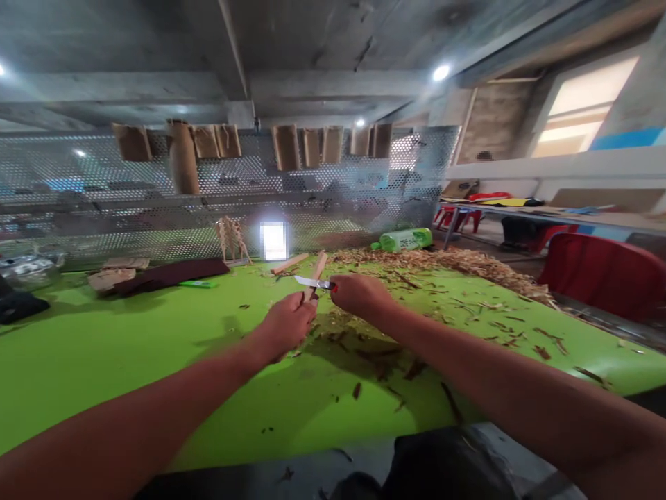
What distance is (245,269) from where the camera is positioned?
644 millimetres

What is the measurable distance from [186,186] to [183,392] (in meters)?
0.579

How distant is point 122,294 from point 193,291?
174 millimetres

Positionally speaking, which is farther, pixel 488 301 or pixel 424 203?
pixel 424 203

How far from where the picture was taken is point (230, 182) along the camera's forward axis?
5646mm

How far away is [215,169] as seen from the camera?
5.599 metres

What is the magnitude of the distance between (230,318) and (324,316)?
0.188 metres

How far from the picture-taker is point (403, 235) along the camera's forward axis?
799mm

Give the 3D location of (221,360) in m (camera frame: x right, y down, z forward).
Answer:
(-0.124, 0.163, 0.222)

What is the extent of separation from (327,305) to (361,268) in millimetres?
247

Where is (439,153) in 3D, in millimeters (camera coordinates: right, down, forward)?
(326, -405, 782)

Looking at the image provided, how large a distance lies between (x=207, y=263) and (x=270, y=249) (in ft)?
0.715

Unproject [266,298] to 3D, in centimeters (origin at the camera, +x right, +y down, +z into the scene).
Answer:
(-15.8, 15.0, 49.2)

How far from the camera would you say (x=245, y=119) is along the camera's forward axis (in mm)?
3796

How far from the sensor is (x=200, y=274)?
23.32 inches

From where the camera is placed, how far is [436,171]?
31.62 inches

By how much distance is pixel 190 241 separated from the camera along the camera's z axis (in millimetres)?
1170

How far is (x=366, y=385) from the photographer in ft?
0.946

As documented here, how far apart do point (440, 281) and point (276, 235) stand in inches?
19.69

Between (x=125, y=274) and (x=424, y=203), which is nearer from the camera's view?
(x=125, y=274)
